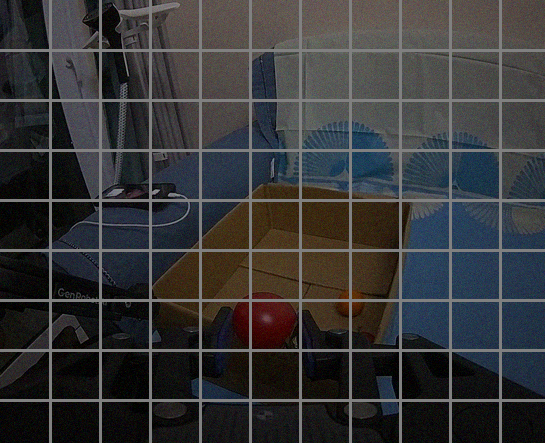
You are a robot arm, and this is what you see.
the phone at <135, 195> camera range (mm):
557
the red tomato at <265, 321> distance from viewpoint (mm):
128
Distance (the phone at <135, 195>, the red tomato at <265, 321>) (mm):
504
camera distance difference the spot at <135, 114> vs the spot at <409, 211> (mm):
462
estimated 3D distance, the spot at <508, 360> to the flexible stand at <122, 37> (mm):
1164
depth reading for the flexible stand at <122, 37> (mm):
778
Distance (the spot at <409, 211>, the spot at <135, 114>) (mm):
877
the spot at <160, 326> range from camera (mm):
387
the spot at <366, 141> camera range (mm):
799
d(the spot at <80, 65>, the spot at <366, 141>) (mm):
1061
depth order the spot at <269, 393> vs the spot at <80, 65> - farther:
spot at <80, 65>
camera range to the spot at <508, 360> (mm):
337
